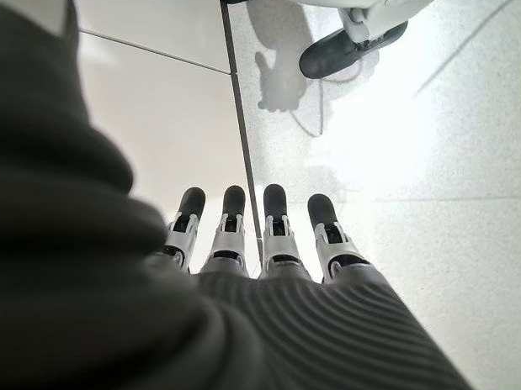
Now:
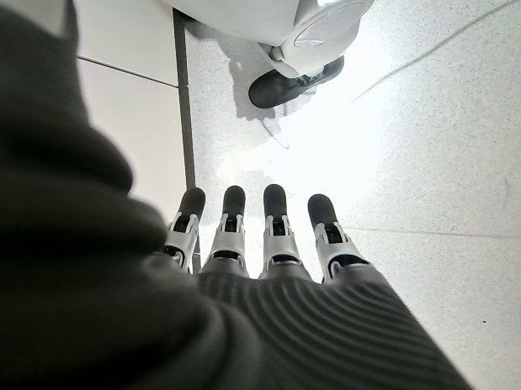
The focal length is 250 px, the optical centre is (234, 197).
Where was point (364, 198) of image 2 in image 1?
[440, 166]
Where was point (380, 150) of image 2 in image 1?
[457, 109]
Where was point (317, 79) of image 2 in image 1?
[377, 43]
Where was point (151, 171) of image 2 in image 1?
[214, 157]
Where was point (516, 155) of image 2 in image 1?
out of view
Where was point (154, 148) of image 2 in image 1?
[215, 135]
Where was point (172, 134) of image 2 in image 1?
[229, 120]
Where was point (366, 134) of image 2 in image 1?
[439, 94]
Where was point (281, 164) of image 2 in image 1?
[340, 139]
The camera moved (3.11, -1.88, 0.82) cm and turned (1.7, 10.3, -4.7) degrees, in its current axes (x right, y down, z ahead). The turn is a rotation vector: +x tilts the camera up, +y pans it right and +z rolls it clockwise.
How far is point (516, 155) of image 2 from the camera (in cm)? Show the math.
In image 1: out of view, so can't triangulate
Estimated depth ≈ 44.5 cm
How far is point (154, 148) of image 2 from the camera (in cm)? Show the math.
In image 1: (215, 135)
Lens distortion: small
Without the rotation = (215, 135) rotated by (-1.7, -10.3, 4.7) degrees = (174, 138)
Shift in x = 174 - 154 = 20 px
Pixels from centre = 174 - 234 = -60 px
Depth = (focal length × move right - pixels from centre × move ahead) / shift = (250 × 3.11 - (-60) × 0.82) / 20 = (777.5 - (-49.2)) / 20 = 826.7 / 20 = 41.3 cm
